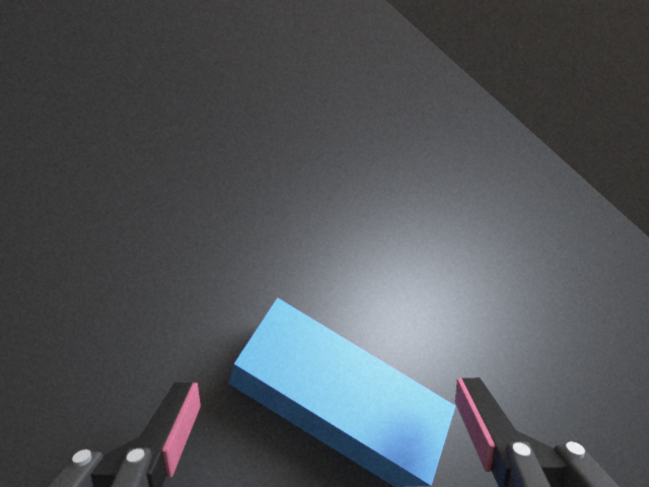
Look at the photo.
### Tell me the distance from the viewpoint to the block at pixel (344, 397).
A: 16.9 centimetres B: 26.9 centimetres
A: 16.9 centimetres

### I'd like the distance from the camera to point (198, 13).
A: 31.9 centimetres B: 21.9 centimetres
A: 31.9 centimetres

### Given point (188, 4) and point (349, 376), return the one closer to the camera.
A: point (349, 376) B: point (188, 4)
A: point (349, 376)

### Looking at this photo, what's the depth of point (297, 1)?
A: 20.7 centimetres B: 35.9 centimetres
B: 35.9 centimetres

### what is distance of point (395, 27) to the camera
A: 37.8 centimetres B: 21.0 centimetres
A: 37.8 centimetres

### Would you say point (93, 273) sits under 40 centimetres away from the camera?
A: No B: Yes
B: Yes

### Say the depth of point (193, 438).
A: 18.0 centimetres B: 147.2 centimetres C: 73.0 centimetres D: 36.2 centimetres
A: 18.0 centimetres

### What's the distance between point (349, 376) and the block at pixel (344, 397)?
0.8 centimetres

